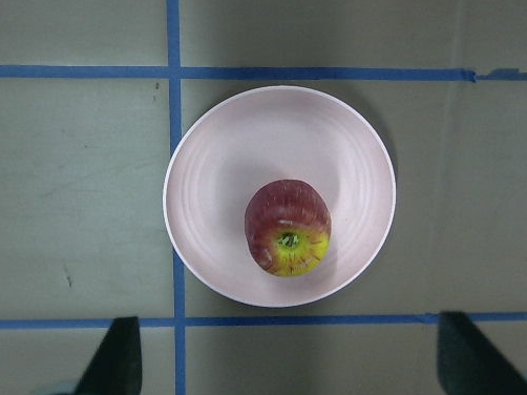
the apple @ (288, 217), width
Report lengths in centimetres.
I'd estimate 6.8cm.
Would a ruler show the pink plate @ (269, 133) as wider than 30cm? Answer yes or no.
No
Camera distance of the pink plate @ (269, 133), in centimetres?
42.3cm.
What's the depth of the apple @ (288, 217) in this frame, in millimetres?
Maybe 372mm.
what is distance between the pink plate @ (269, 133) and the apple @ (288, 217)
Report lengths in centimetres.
approx 8.4cm
